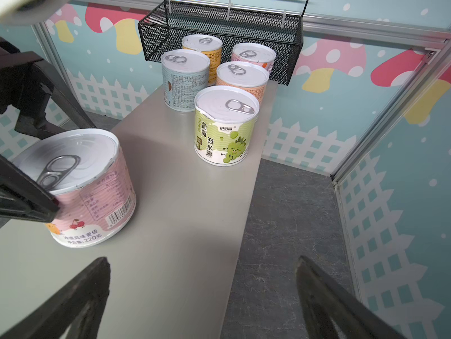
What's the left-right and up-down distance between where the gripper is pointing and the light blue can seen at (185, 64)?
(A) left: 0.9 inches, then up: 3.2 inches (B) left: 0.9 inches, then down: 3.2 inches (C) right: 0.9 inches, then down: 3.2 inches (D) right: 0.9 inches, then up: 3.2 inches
A
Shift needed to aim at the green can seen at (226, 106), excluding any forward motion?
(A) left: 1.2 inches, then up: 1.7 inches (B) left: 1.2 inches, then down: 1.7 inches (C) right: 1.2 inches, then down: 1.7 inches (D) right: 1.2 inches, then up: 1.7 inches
D
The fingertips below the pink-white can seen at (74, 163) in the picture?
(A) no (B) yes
B
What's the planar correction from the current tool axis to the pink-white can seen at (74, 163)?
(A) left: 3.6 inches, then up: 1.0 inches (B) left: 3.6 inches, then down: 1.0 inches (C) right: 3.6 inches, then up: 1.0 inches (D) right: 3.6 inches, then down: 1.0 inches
A
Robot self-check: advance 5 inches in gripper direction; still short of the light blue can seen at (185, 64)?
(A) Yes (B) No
A
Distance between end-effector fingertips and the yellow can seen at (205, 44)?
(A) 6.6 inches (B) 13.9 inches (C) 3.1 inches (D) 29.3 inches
B
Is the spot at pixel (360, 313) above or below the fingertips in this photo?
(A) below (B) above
A
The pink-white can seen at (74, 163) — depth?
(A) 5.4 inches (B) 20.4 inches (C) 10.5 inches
A
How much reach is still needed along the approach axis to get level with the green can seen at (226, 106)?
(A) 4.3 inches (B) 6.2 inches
B
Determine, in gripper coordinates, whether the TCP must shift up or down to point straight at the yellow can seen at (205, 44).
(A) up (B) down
A
